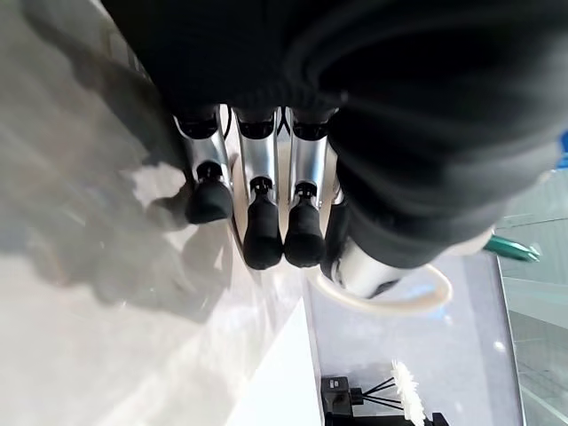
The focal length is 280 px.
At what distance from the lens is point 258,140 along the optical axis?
0.397 feet

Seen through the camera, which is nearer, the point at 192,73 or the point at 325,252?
the point at 192,73

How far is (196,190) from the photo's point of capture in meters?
0.10

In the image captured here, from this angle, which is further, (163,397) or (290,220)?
(290,220)

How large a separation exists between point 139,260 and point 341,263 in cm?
7.4

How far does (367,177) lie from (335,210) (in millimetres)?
50

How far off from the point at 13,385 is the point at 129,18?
0.07 meters

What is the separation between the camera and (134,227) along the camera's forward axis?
0.246 ft

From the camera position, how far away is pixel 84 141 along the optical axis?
0.06 metres

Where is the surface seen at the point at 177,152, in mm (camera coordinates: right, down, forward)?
(-40, -29, 102)

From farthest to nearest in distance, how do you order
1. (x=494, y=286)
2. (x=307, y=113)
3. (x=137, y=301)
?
(x=494, y=286)
(x=307, y=113)
(x=137, y=301)

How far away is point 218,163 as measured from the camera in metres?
0.11

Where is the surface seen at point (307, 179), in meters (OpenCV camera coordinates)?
(0.009, -0.024, 0.129)

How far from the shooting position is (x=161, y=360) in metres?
0.08

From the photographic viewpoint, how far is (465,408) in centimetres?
47.4

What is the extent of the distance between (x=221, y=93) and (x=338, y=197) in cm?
6.4

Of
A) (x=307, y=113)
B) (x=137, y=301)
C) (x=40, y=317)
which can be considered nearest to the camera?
(x=40, y=317)

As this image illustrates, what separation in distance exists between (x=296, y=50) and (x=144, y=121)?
5.3 cm

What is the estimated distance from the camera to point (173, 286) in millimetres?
90

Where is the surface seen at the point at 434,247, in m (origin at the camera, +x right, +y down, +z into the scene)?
(0.038, 0.004, 0.072)

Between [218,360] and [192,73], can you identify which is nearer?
[192,73]

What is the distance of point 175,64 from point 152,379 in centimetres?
8.0

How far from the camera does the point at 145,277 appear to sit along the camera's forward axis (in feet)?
0.25
